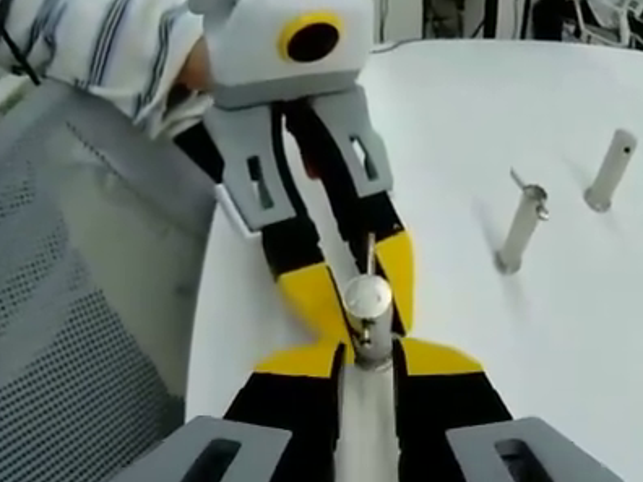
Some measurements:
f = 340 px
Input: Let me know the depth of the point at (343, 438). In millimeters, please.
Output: Depth: 153 millimeters.
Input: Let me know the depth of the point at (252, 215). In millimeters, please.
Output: Depth: 145 millimeters.
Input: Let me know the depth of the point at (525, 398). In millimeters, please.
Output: Depth: 145 millimeters.
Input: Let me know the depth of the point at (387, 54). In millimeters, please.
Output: Depth: 416 millimeters.
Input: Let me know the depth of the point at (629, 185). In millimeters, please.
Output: Depth: 210 millimeters.
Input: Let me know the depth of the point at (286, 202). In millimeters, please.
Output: Depth: 149 millimeters.
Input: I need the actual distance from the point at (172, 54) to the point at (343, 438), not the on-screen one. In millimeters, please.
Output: Just about 243 millimeters.
